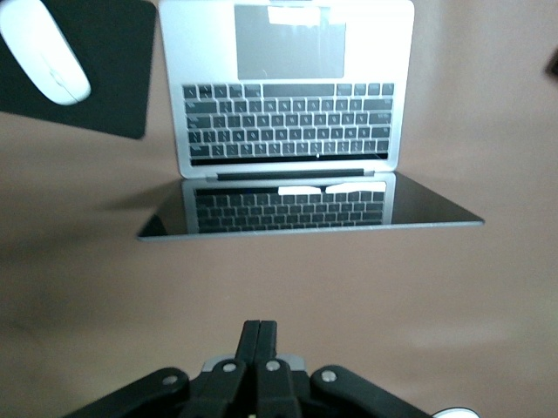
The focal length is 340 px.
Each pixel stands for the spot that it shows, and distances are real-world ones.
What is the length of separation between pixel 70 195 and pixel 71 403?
0.390 m

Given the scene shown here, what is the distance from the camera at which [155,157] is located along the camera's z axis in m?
0.448

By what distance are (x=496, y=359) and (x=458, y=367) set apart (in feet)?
0.256

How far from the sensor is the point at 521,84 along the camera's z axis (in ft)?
1.513

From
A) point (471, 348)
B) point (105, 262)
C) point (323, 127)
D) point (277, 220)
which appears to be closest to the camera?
point (277, 220)

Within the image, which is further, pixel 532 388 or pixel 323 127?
pixel 532 388

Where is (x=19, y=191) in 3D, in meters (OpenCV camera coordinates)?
(-0.349, -0.029, 0.446)

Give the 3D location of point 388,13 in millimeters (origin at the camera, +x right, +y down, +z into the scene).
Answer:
(131, -244, 410)

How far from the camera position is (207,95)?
1.385ft

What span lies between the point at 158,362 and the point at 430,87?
60.2 cm

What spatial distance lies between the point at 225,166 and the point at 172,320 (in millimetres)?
272

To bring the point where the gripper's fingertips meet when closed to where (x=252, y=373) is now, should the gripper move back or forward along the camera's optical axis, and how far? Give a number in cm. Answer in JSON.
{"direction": "back", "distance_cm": 4.7}

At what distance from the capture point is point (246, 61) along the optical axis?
0.412m

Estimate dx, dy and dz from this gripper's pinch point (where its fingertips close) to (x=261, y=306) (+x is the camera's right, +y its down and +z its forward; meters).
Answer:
(-0.023, 0.092, 0.387)

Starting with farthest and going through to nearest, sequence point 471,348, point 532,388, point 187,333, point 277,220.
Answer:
point 532,388, point 471,348, point 187,333, point 277,220

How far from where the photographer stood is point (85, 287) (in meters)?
0.507

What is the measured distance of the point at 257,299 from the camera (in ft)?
1.788

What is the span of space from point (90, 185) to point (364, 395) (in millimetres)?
462

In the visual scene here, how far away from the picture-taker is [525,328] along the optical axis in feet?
2.066

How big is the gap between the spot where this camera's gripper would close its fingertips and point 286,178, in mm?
316

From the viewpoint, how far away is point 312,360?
23.77 inches

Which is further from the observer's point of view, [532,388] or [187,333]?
[532,388]

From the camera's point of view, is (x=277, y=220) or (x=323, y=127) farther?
(x=323, y=127)

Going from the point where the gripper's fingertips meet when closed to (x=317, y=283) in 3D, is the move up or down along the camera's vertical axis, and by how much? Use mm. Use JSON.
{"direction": "down", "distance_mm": 52}

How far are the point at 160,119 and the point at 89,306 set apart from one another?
312 millimetres

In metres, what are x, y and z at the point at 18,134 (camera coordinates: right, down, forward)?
(-0.330, -0.098, 0.421)

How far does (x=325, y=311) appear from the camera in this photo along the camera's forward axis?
0.567 meters
